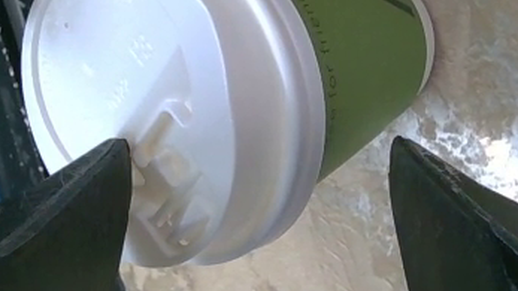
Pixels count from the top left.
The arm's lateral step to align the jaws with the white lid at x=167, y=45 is 2.0 cm left.
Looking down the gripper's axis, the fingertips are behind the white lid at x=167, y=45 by 0.6 cm.
